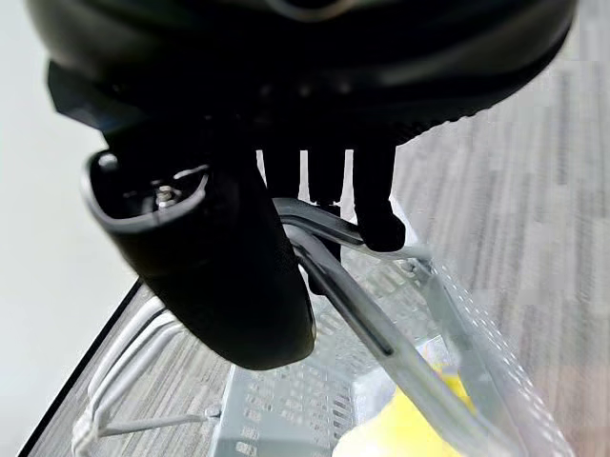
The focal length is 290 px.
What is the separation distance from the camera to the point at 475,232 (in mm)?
725

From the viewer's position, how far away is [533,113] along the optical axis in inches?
32.16

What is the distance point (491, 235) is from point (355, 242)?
2.358ft

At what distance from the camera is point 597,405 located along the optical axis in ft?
1.42

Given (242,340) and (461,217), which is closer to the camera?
(242,340)

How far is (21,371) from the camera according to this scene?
4.638ft

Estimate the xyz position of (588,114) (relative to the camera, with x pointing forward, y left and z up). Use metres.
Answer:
(0.709, -0.710, 0.304)

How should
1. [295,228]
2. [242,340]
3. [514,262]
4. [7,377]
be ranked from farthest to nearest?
[7,377] > [514,262] > [295,228] > [242,340]

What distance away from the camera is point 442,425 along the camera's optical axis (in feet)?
0.35

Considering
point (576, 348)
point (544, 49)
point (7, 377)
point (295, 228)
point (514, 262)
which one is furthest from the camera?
point (7, 377)

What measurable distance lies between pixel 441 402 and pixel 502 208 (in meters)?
0.77

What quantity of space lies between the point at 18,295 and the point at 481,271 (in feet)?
6.42

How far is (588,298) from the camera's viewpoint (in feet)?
1.69

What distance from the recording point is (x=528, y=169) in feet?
2.39

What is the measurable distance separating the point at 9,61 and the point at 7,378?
1448mm

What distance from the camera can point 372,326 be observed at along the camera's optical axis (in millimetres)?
102

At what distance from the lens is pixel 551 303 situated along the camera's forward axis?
0.55 m

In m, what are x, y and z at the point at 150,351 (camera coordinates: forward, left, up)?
(0.141, 0.076, -0.057)

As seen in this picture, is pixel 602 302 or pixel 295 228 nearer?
pixel 295 228

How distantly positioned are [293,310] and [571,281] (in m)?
0.69

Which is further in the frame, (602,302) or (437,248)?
(437,248)

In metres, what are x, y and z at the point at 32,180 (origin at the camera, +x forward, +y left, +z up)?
(1.346, 1.276, 0.264)

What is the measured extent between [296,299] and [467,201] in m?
0.85
